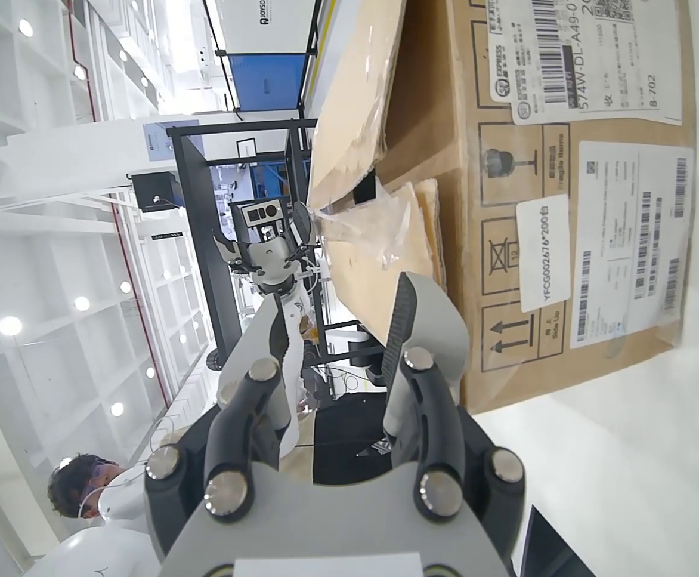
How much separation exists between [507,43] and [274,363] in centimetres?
15.5

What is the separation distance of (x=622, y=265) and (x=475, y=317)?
95 mm

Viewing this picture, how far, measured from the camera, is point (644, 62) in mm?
127

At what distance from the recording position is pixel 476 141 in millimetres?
117

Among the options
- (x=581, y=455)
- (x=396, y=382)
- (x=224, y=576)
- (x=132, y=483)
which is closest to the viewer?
(x=224, y=576)

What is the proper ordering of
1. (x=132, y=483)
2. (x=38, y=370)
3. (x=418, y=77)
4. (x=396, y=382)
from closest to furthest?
(x=396, y=382)
(x=418, y=77)
(x=132, y=483)
(x=38, y=370)

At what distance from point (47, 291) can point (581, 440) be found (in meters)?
4.938

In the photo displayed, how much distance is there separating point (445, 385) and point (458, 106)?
0.108 metres

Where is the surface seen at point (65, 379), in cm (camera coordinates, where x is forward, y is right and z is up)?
(336.4, -344.7, -112.1)

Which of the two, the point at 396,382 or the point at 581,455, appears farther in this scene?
the point at 581,455

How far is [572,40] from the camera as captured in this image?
117 millimetres

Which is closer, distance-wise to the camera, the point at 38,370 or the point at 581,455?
the point at 581,455

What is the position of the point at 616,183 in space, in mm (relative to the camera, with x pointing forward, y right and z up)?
(138, 136, 53)

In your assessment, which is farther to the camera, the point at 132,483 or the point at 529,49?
the point at 132,483

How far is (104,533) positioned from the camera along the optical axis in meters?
0.371

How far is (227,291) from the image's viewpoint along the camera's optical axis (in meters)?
0.977

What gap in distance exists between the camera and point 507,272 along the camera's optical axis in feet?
0.439

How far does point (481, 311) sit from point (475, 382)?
0.036 metres

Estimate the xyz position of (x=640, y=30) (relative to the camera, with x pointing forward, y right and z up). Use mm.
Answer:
(123, 149, 131)

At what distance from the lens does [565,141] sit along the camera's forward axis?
0.414 ft

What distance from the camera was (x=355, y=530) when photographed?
0.053m

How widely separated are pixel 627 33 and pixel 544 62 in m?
0.060

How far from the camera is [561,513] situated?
0.998 feet
